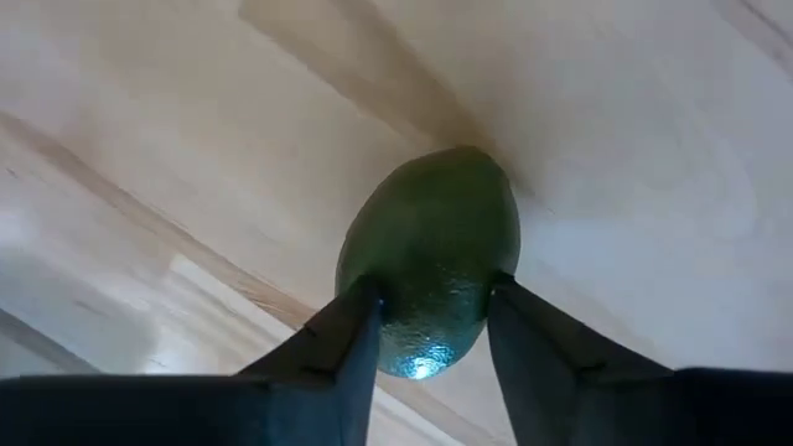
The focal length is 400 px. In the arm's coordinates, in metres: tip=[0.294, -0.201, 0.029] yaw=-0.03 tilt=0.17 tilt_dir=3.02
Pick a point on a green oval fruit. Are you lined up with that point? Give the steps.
Green oval fruit: at (431, 253)
Going straight down, the gripper lands at: (436, 296)
Error right in the image ~ -0.001 m
Error up in the image ~ 0.014 m
Image right, in the arm's axes = (cos(yaw), sin(yaw)) = (cos(-0.03), sin(-0.03)) = (1.000, -0.030)
Image up, in the arm's axes = (-sin(yaw), cos(yaw)) = (0.030, 1.000)
Move = error right * image right + error up * image up = -0.001 * (1.000, -0.030) + 0.014 * (0.030, 1.000) = (-0.001, 0.014) m
New position = tip + move = (0.294, -0.201) + (-0.001, 0.014) = (0.293, -0.187) m
Distance to move = sqrt((-0.001)**2 + 0.014**2) = 0.014 m
Lined up (within 0.02 m)? 0.014 < 0.02, so yes
